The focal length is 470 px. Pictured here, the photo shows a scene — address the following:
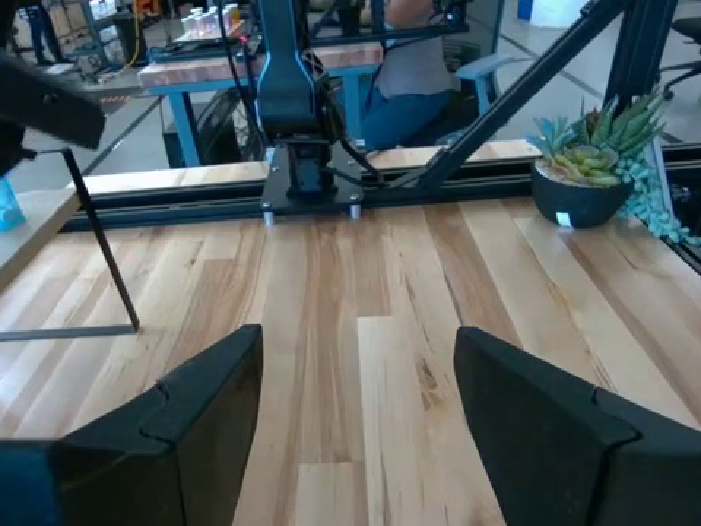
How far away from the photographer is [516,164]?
616 millimetres

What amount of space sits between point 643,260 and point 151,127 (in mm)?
3849

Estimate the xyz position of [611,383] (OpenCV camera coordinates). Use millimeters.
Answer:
(186, 87, 347)

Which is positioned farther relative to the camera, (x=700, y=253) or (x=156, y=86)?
(x=156, y=86)

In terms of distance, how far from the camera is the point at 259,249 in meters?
0.532

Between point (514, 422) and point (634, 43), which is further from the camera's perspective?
point (634, 43)

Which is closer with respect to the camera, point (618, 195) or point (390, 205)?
point (618, 195)

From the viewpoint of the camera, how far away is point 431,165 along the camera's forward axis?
0.572 meters

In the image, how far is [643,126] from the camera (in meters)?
0.486

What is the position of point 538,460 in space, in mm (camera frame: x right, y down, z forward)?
(30, 31, 76)

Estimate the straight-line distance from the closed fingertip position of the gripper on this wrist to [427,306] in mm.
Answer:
330

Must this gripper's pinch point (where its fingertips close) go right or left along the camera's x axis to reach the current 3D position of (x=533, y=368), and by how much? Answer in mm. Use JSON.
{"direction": "right", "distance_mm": 28}

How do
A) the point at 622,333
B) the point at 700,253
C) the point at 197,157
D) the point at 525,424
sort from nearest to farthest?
the point at 525,424, the point at 622,333, the point at 700,253, the point at 197,157

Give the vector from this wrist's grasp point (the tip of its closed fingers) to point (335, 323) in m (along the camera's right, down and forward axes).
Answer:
(-0.018, 0.034, 0.310)

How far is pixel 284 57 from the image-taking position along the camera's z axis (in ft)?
1.531

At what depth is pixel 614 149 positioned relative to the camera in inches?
19.25

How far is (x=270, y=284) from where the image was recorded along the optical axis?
474 mm

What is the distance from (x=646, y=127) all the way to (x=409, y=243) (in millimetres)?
260

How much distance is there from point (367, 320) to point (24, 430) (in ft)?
0.930

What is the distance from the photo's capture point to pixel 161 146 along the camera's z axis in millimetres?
3294

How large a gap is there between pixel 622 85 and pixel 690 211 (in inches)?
7.79

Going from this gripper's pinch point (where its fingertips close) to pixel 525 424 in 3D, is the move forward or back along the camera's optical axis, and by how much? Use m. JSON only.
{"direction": "back", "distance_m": 0.031}

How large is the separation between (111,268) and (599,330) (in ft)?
1.343

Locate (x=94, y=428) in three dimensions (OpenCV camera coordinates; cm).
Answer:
(-3.3, 2.1, 5.9)

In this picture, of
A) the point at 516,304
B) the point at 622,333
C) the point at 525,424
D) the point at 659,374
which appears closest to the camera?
the point at 525,424

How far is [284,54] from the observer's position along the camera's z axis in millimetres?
464

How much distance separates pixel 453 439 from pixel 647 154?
14.59 inches
